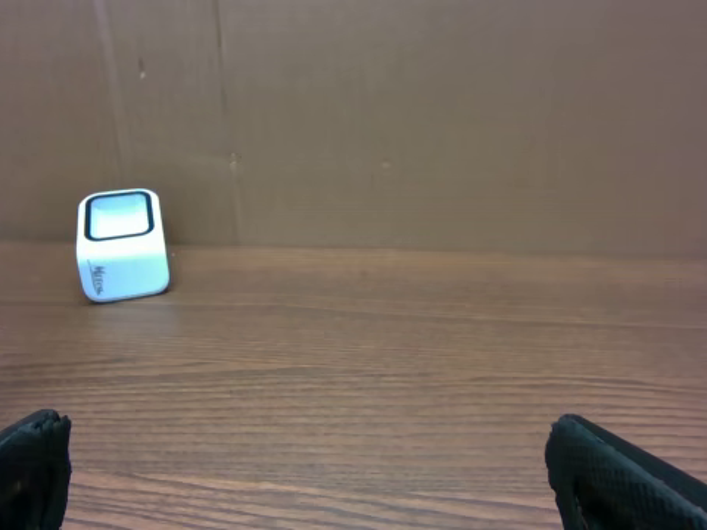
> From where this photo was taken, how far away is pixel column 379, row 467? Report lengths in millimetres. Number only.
317
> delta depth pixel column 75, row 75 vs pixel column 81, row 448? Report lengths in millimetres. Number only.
236
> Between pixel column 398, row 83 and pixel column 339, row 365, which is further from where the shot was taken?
pixel column 398, row 83
